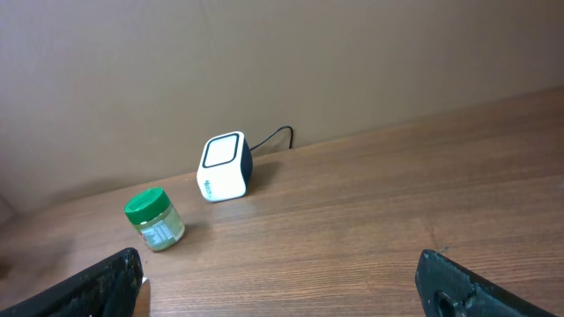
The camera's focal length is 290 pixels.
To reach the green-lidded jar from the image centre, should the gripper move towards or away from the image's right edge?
away from
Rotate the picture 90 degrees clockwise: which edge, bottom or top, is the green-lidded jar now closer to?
top
